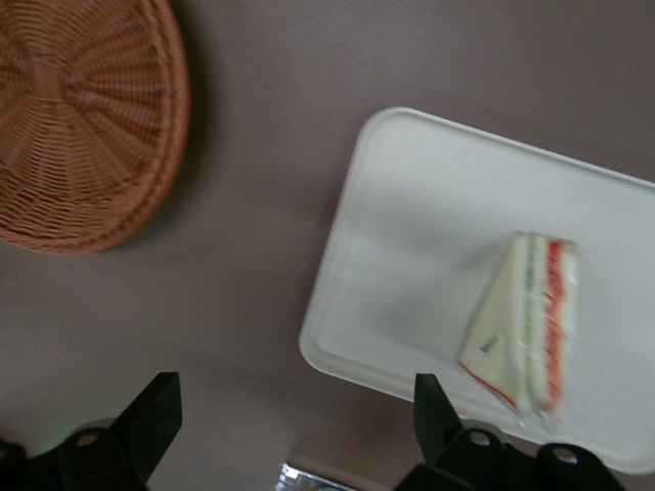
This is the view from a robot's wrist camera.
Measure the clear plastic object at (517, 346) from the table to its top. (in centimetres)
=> around 9.9 cm
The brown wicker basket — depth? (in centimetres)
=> around 34.7 cm
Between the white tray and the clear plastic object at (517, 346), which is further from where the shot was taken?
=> the white tray
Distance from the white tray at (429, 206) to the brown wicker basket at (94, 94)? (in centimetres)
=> around 31.0 cm
